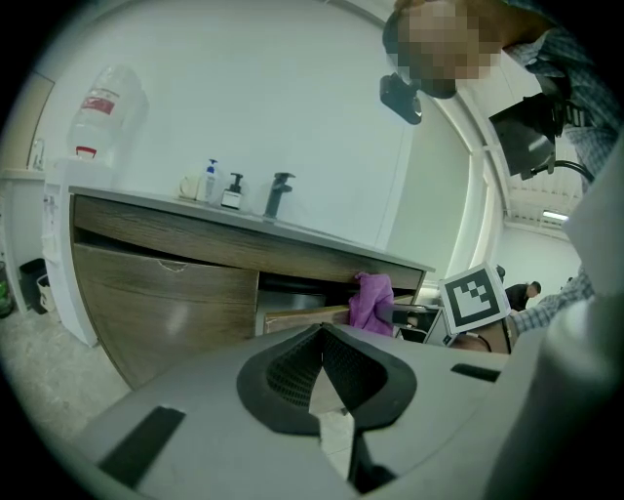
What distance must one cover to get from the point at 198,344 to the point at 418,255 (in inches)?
59.48

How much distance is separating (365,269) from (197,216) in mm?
270

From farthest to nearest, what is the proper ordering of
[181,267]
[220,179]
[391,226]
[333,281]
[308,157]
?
[391,226]
[308,157]
[220,179]
[333,281]
[181,267]

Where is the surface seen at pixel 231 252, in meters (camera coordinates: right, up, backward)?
(-0.112, -0.003, -0.180)

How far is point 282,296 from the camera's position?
244 mm

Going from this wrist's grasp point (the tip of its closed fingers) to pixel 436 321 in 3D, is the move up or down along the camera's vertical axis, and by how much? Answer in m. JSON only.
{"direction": "down", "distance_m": 0.033}

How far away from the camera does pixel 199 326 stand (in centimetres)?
18.7

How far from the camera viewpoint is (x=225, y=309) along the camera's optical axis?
198 millimetres

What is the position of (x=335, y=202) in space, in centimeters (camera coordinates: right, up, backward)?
(9.9, 23.8, -71.0)

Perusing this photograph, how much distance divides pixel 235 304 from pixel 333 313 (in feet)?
0.510

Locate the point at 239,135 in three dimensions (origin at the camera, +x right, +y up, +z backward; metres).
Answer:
(-0.328, 0.493, -0.495)

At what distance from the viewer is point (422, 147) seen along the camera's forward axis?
941 mm

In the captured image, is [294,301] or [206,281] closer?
[206,281]

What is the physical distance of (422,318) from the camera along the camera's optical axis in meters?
0.164

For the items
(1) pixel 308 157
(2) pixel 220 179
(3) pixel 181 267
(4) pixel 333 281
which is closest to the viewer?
(3) pixel 181 267

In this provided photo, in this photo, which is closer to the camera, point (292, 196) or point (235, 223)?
point (235, 223)

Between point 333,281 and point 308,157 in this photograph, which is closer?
point 333,281

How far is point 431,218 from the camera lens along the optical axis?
3.728 feet

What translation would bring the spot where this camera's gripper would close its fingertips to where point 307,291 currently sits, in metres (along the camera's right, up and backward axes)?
(-0.023, -0.020, -0.146)

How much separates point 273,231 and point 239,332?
0.596 feet

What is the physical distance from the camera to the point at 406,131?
74.2 cm

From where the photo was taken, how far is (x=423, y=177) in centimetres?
99.9

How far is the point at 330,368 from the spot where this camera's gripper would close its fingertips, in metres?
0.038

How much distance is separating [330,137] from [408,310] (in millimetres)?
774

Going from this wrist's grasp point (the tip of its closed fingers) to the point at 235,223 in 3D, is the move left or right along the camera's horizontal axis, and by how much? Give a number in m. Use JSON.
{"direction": "left", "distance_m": 0.107}

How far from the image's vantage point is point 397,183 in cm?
80.7

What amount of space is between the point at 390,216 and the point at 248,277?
0.890m
